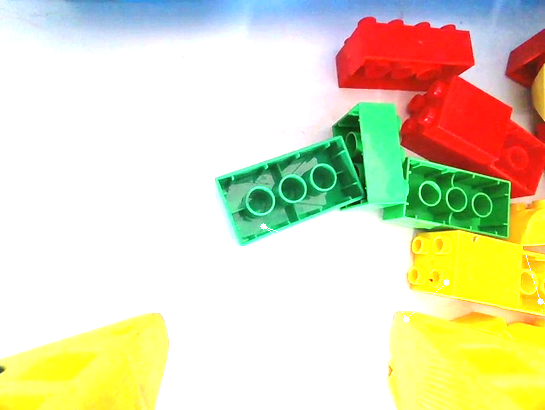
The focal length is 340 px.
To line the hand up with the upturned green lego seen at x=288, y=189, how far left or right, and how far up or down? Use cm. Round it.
Correction is 1 cm right and 1 cm up.
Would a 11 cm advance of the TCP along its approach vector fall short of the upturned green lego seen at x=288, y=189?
No.
